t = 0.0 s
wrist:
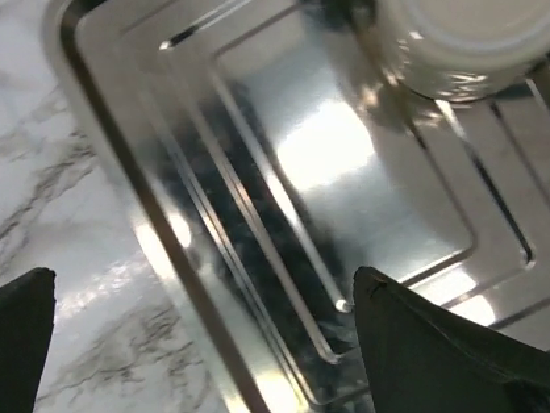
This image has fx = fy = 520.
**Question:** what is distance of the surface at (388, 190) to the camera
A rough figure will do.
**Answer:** 309 mm

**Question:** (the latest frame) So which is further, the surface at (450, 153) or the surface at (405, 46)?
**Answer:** The surface at (450, 153)

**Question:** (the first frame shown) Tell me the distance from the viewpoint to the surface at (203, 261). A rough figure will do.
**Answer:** 313 mm

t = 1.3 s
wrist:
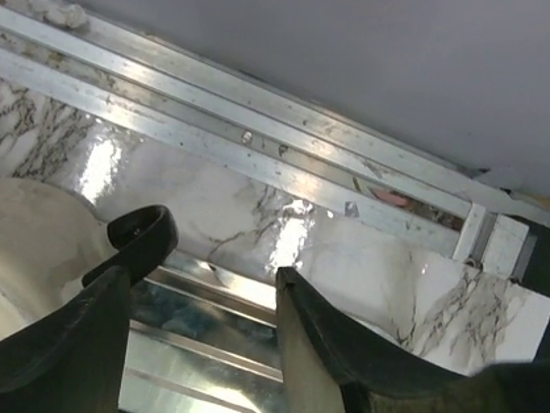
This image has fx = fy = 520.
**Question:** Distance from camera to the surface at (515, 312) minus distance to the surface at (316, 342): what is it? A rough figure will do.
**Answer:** 207 mm

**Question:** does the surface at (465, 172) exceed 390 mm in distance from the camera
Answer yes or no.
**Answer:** No

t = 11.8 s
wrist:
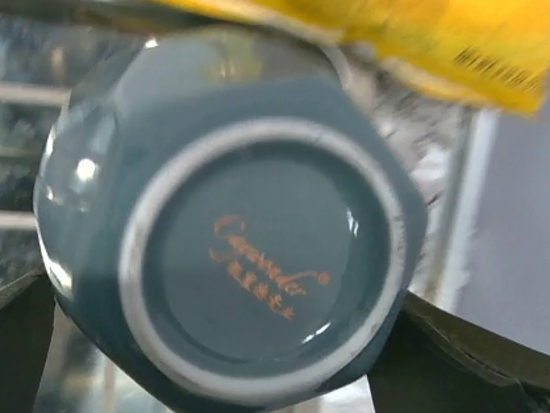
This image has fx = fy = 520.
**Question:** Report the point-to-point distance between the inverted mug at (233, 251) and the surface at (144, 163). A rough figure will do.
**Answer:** 21 mm

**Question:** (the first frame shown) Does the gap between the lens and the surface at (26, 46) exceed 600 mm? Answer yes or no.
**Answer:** No

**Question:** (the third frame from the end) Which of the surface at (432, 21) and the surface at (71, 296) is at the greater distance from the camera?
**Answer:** The surface at (71, 296)

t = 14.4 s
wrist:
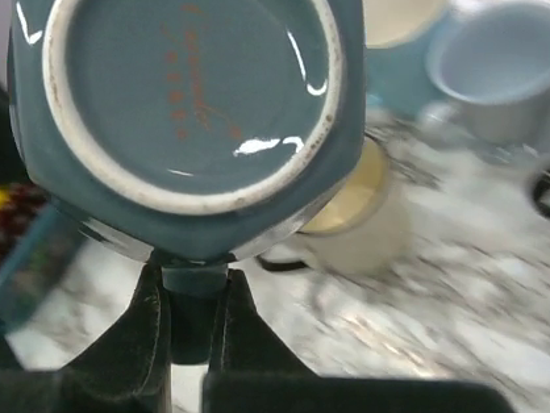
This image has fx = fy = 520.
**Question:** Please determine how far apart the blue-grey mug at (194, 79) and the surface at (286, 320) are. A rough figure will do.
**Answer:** 364 mm

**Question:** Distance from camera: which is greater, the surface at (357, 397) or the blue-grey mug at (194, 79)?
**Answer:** The blue-grey mug at (194, 79)

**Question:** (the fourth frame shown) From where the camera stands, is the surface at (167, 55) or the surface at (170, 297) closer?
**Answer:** The surface at (167, 55)

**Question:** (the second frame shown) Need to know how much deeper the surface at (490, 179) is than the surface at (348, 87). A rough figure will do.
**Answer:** 68 mm

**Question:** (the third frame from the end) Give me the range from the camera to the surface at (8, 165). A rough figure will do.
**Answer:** 229 mm

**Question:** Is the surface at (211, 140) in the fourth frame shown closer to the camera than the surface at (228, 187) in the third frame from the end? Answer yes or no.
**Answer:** Yes

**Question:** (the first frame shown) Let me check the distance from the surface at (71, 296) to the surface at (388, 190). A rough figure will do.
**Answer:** 208 mm

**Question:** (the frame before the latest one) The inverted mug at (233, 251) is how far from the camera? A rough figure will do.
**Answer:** 86 mm

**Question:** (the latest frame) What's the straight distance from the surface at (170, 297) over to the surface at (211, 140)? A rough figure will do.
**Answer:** 42 mm

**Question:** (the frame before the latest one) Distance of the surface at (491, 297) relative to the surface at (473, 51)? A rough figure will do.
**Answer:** 127 mm

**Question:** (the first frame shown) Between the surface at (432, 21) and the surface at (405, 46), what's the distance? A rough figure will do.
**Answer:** 14 mm

